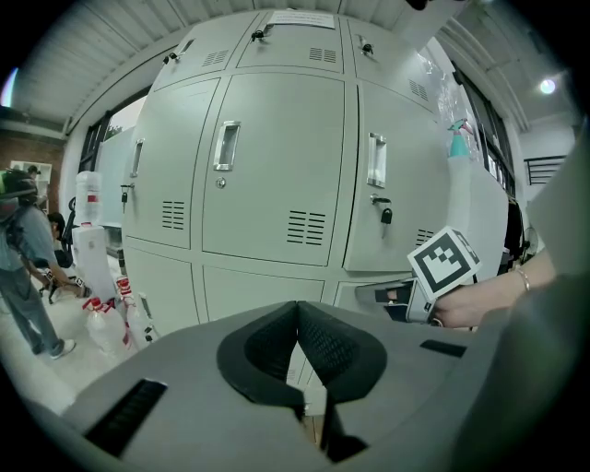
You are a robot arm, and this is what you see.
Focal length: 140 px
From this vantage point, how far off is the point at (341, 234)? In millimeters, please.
267 mm, roughly.

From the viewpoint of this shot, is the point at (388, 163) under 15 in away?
Yep.

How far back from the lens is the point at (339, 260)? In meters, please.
Estimated at 0.275 m.

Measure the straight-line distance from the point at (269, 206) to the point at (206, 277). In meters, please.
Estimated: 0.215 m.

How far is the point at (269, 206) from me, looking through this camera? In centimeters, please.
Its depth is about 25.7 cm.

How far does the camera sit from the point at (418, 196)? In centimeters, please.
The point at (418, 196) sits about 25.1 cm away.

